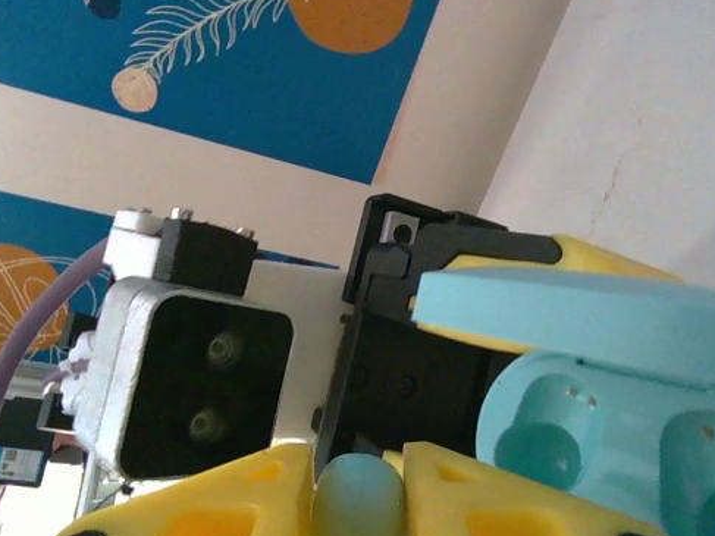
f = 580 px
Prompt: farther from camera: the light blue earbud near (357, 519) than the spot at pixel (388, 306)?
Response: no

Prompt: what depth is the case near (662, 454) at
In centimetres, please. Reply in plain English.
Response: Looking through the camera, the case near (662, 454) is about 8.8 cm away.

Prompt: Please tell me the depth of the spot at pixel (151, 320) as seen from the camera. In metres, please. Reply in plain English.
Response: From the lens, the spot at pixel (151, 320) is about 0.115 m away.

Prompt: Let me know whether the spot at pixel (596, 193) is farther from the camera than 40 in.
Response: no

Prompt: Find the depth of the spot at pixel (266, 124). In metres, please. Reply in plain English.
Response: Looking through the camera, the spot at pixel (266, 124) is about 0.695 m away.

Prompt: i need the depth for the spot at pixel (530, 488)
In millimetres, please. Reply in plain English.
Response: The z-distance from the camera to the spot at pixel (530, 488) is 74 mm.

